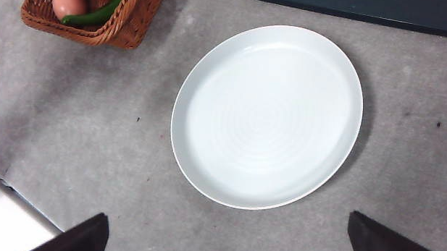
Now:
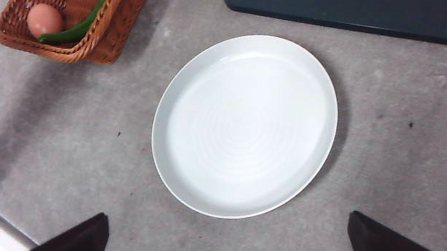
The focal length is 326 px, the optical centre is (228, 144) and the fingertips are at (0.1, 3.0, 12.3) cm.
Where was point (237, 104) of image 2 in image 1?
[258, 95]
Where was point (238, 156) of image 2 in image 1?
[257, 148]
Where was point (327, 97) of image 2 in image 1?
[352, 92]
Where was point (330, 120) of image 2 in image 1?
[354, 116]
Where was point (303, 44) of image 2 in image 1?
[330, 37]
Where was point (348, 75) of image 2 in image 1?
[375, 70]
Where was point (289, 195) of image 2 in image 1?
[307, 190]
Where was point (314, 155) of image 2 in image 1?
[336, 151]
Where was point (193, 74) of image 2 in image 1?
[215, 62]
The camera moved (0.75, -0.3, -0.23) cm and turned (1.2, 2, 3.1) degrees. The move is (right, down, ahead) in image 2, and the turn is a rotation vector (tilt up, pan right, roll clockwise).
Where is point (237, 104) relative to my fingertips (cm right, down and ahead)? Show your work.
Same point in image 1: (258, 95)
Lens distortion: small
Without the rotation = (258, 95) rotated by (-1.2, -2, -3.1) degrees = (244, 101)
Shift in x = 244 − 237 = 7 px, too small to triangulate
Depth ≈ 33.6 cm
Right of the camera = (x − centre x) × depth ÷ focal length = (237 − 228) × 33.6 ÷ 326 = 0.9 cm
Down from the camera = (y − centre y) × depth ÷ focal length = (104 − 144) × 33.6 ÷ 326 = -4.1 cm
From the fingertips = (right, down, depth) − fingertips = (0.9, -4.1, 33.6) − (0.1, 3.0, 12.3) = (0.8, -7.1, 21.3) cm
Is that point where the fingertips would close? no
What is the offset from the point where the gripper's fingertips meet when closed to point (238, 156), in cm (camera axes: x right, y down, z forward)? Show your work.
Same point in image 1: (257, 148)
Lens distortion: small
Without the rotation = (257, 148) rotated by (-1.2, -2, -3.1) degrees = (246, 154)
Shift in x = 246 − 238 = 8 px, too small to triangulate
Depth ≈ 31.8 cm
Right of the camera = (x − centre x) × depth ÷ focal length = (238 − 228) × 31.8 ÷ 326 = 1.0 cm
Down from the camera = (y − centre y) × depth ÷ focal length = (156 − 144) × 31.8 ÷ 326 = 1.2 cm
From the fingertips = (right, down, depth) − fingertips = (1.0, 1.2, 31.8) − (0.1, 3.0, 12.3) = (0.9, -1.8, 19.5) cm
Is that point where the fingertips would close? no
